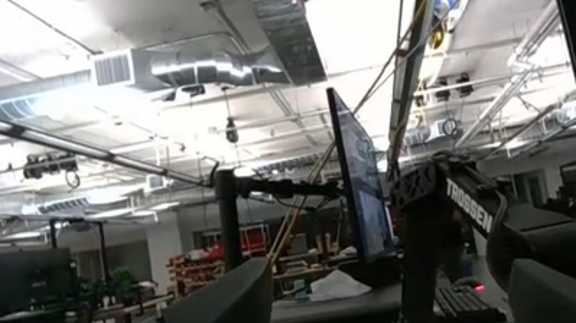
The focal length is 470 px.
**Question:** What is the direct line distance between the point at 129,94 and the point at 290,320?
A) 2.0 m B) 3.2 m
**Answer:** B) 3.2 m

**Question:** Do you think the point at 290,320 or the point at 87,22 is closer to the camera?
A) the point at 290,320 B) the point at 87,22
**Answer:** A) the point at 290,320

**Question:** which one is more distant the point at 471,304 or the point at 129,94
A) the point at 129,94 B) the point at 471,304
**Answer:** A) the point at 129,94

